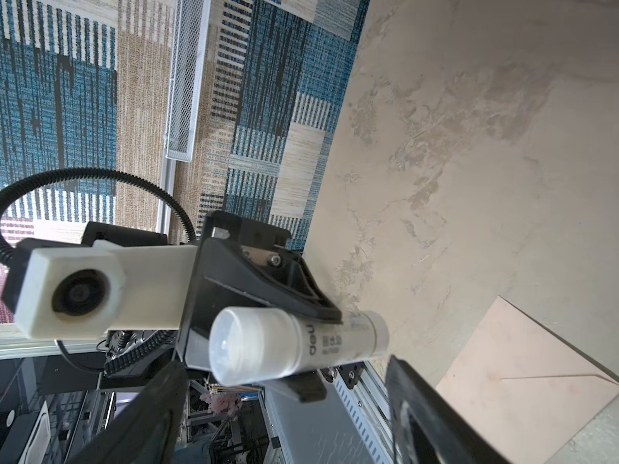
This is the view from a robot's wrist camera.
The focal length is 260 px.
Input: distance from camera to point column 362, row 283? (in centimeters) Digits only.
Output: 55.3
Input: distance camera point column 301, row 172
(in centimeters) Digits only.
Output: 76.4
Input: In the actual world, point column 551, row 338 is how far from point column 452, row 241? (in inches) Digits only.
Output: 5.6
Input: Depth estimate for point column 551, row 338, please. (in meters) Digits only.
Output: 0.294
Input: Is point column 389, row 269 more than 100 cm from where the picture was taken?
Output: nope
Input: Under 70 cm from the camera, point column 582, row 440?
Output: yep
